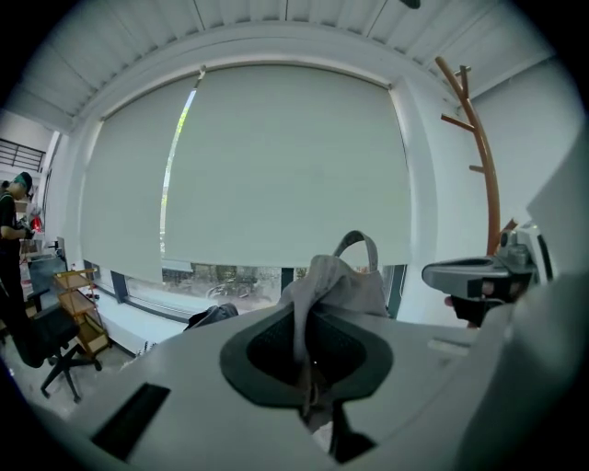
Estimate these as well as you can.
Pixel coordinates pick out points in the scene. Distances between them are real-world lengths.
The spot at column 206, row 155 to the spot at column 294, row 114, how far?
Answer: 64.4 centimeters
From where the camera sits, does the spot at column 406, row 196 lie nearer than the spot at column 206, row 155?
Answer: no
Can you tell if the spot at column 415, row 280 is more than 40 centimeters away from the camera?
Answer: yes
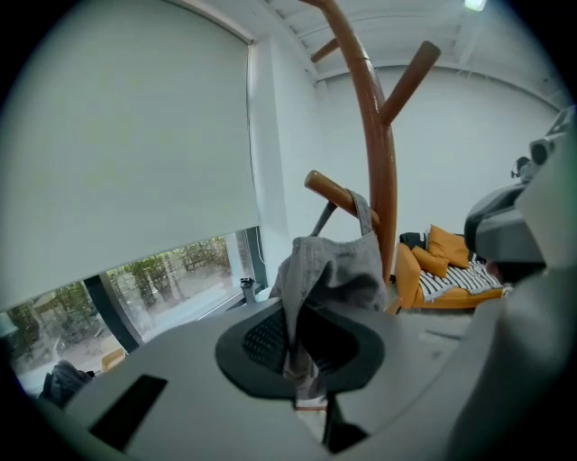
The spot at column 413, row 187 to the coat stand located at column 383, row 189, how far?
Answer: 200.3 centimeters
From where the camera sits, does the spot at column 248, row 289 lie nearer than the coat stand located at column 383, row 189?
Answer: no
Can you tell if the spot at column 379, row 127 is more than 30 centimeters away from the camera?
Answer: no
